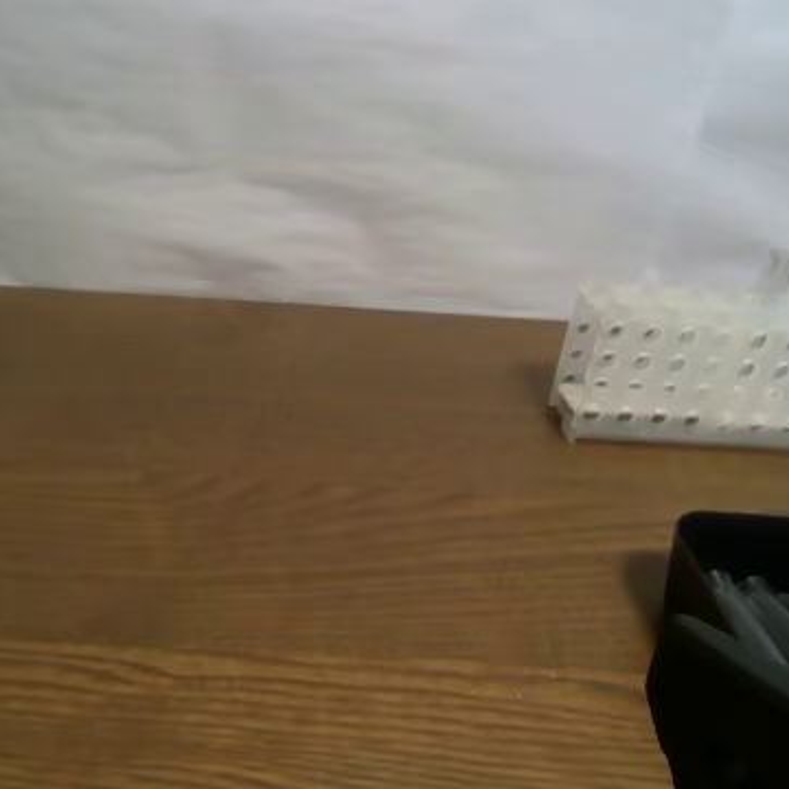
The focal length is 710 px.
Determine whether the rack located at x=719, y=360 is positioned to the right of the gripper in the frame. Write 1 for yes and 0 for no.

1

If the hand keeps moving straight where it points, how far until the fingertips are level with the rack? Reply in plain English.

I'd say 33.6 cm.

